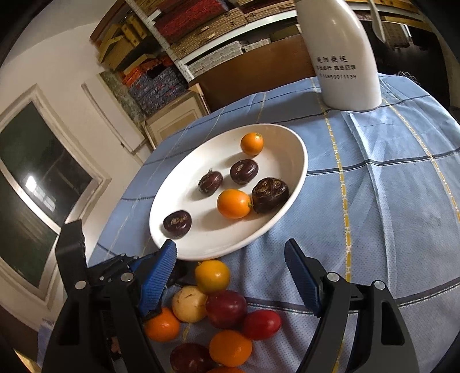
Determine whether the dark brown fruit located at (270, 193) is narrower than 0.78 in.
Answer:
no
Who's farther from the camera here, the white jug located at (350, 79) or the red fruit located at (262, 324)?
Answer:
white jug
